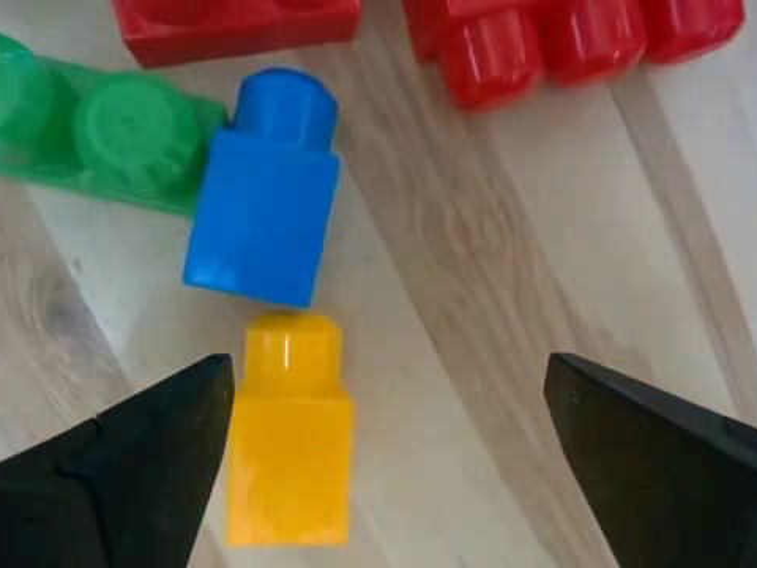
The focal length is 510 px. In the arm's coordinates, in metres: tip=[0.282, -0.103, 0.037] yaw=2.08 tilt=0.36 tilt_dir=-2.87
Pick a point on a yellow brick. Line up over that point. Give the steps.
Yellow brick: at (290, 426)
Going straight down, the gripper lands at: (370, 350)
Error right in the image ~ -0.023 m
Error up in the image ~ -0.015 m
Image right, in the arm's axes = (cos(yaw), sin(yaw)) = (cos(2.08), sin(2.08)) = (-0.487, 0.873)
Image up, in the arm's axes = (-sin(yaw), cos(yaw)) = (-0.873, -0.487)
Move = error right * image right + error up * image up = -0.023 * (-0.487, 0.873) + (-0.015) * (-0.873, -0.487) = (0.024, -0.013) m
New position = tip + move = (0.282, -0.103) + (0.024, -0.013) = (0.306, -0.116) m
Length of the move = sqrt(0.024**2 + (-0.013)**2) = 0.027 m
Lined up already (within 0.02 m)? 0.027 >= 0.02, so no
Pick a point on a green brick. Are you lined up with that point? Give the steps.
Green brick: at (65, 117)
Going straight down, the gripper lands at: (370, 350)
Error right in the image ~ -0.074 m
Error up in the image ~ 0.058 m
Image right, in the arm's axes = (cos(yaw), sin(yaw)) = (cos(2.08), sin(2.08)) = (-0.487, 0.873)
Image up, in the arm's axes = (-sin(yaw), cos(yaw)) = (-0.873, -0.487)
Move = error right * image right + error up * image up = -0.074 * (-0.487, 0.873) + 0.058 * (-0.873, -0.487) = (-0.015, -0.093) m
New position = tip + move = (0.282, -0.103) + (-0.015, -0.093) = (0.267, -0.196) m
Length of the move = sqrt((-0.015)**2 + (-0.093)**2) = 0.094 m
Lined up (within 0.02 m)? 0.094 >= 0.02, so no
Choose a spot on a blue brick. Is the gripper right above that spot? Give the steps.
Blue brick: at (264, 188)
Going straight down, the gripper lands at: (370, 350)
Error right in the image ~ -0.029 m
Error up in the image ~ 0.043 m
Image right, in the arm's axes = (cos(yaw), sin(yaw)) = (cos(2.08), sin(2.08)) = (-0.487, 0.873)
Image up, in the arm's axes = (-sin(yaw), cos(yaw)) = (-0.873, -0.487)
Move = error right * image right + error up * image up = -0.029 * (-0.487, 0.873) + 0.043 * (-0.873, -0.487) = (-0.023, -0.046) m
New position = tip + move = (0.282, -0.103) + (-0.023, -0.046) = (0.259, -0.149) m
Length of the move = sqrt((-0.023)**2 + (-0.046)**2) = 0.051 m
Lined up (within 0.02 m)? 0.051 >= 0.02, so no
